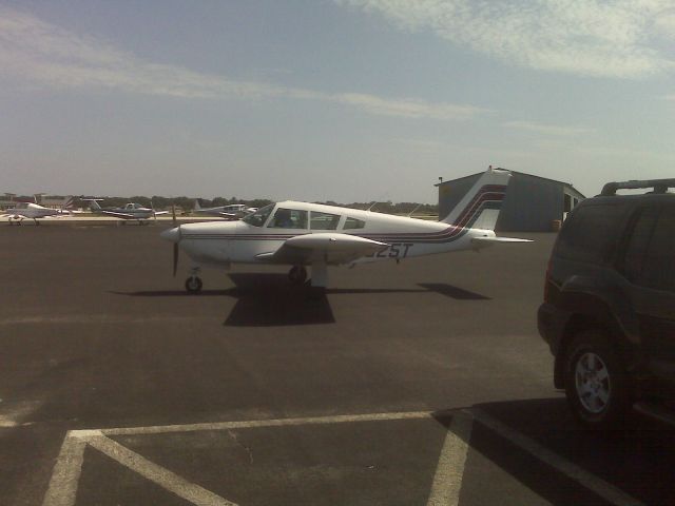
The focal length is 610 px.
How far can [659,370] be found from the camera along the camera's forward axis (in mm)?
4121

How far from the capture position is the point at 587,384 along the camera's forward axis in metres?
4.87

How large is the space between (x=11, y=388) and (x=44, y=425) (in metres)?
1.37

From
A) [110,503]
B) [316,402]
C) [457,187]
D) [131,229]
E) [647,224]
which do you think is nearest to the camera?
[110,503]

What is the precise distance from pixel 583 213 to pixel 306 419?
2.99 metres

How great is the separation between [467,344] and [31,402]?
5.28 metres

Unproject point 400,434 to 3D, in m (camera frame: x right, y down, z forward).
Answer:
(0.50, 1.45, 4.88)

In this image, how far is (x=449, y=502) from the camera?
3.70 metres

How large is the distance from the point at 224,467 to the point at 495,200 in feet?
39.6

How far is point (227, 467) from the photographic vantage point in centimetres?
421

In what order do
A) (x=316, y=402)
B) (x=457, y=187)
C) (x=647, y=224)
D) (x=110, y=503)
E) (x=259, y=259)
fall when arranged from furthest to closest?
1. (x=457, y=187)
2. (x=259, y=259)
3. (x=316, y=402)
4. (x=647, y=224)
5. (x=110, y=503)

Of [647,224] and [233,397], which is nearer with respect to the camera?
[647,224]

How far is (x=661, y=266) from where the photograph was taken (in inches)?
166

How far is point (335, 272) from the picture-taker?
17.4m

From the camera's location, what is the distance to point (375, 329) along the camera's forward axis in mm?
9305

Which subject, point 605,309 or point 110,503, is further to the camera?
point 605,309

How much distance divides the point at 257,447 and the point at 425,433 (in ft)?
4.38

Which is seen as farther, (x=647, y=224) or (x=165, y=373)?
(x=165, y=373)

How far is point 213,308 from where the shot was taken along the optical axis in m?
11.1

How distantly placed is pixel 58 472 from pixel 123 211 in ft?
174

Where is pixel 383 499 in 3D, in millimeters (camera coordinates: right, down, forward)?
(282, 1514, 3762)

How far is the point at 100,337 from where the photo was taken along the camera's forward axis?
336 inches

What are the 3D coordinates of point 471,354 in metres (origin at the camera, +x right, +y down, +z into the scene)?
(1.68, 1.27, 7.66)
